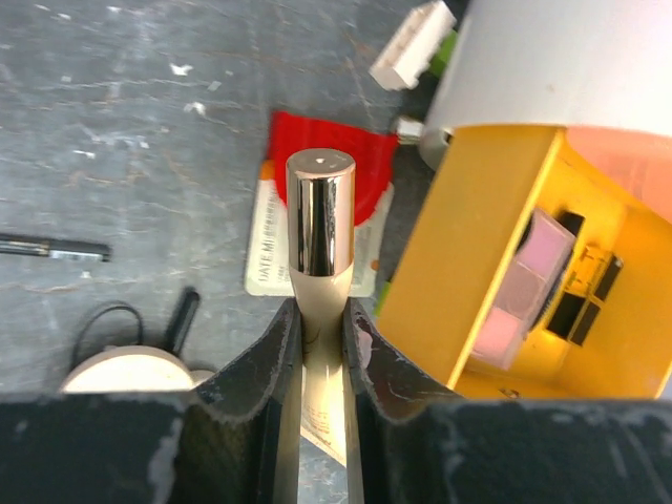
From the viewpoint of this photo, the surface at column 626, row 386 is 34.3 cm away.
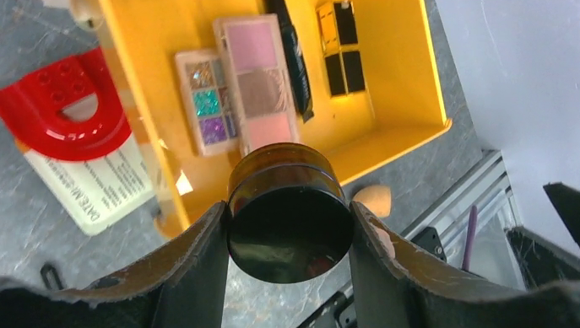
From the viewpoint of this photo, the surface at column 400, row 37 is 28.7 cm away.
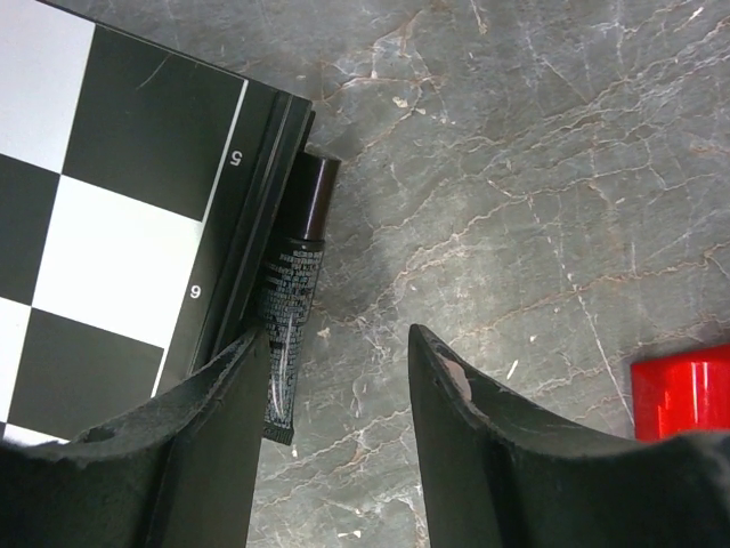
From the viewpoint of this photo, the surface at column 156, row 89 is 11.2 cm away.
